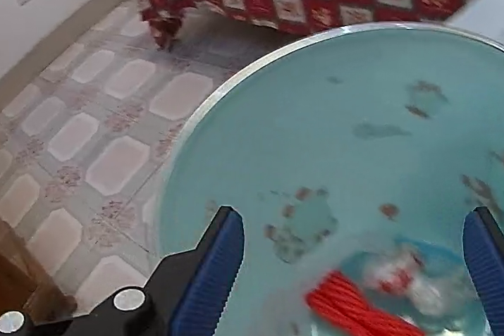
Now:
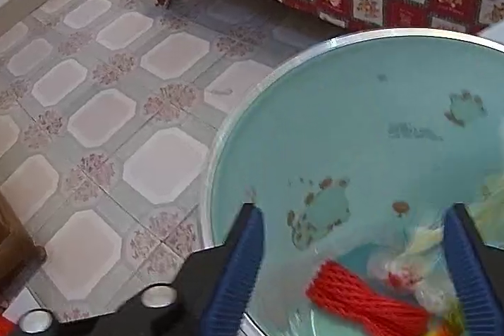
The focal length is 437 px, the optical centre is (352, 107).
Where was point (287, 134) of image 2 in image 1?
[245, 148]
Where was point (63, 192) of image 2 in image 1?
[87, 242]
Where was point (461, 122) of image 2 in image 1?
[425, 114]
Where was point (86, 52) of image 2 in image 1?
[95, 104]
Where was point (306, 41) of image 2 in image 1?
hidden
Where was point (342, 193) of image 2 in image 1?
[323, 202]
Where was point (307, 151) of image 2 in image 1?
[273, 164]
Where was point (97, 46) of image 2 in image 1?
[106, 97]
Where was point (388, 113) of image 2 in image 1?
[350, 116]
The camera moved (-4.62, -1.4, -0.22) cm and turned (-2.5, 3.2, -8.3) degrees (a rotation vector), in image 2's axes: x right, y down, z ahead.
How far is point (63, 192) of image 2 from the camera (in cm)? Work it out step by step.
Same point in image 1: (87, 242)
Lens distortion: too large to triangulate
Depth by eye ≈ 90.0 cm
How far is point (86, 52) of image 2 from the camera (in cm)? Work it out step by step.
Same point in image 1: (95, 104)
Lens distortion: too large to triangulate
Depth by eye ≈ 129.4 cm
